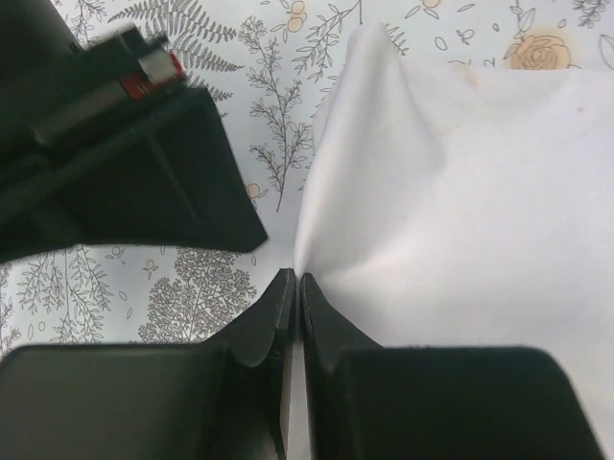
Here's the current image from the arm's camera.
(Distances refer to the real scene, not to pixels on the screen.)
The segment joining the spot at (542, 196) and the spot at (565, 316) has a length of 58 millimeters.
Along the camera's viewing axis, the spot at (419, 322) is 189 millimeters out.
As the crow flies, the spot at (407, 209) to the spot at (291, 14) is 137 millimeters.
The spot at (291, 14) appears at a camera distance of 223 millimeters.
